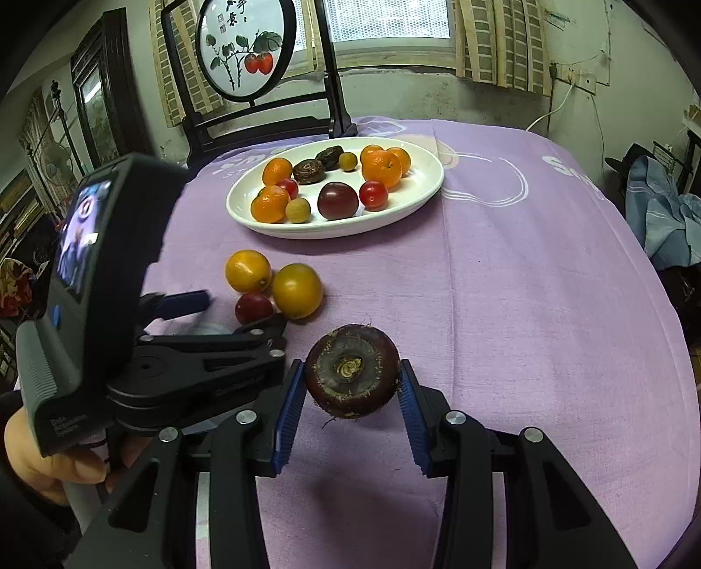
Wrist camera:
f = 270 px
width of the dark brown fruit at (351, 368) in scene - 4.1 centimetres
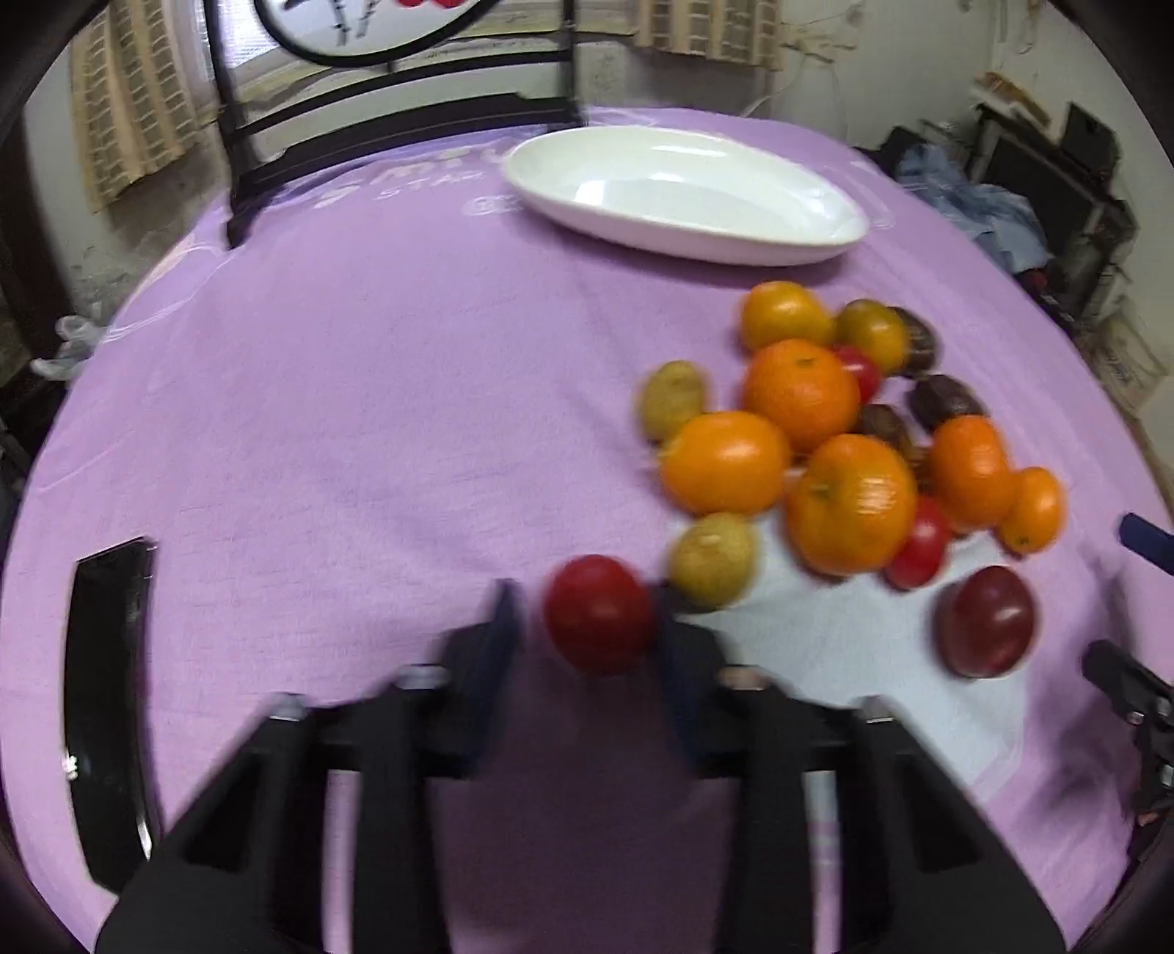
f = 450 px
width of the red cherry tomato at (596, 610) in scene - 2.9 centimetres
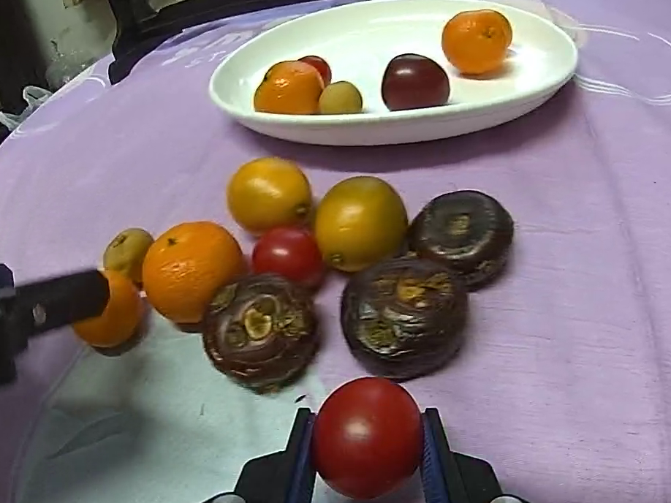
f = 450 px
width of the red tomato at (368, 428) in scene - 2.7 centimetres
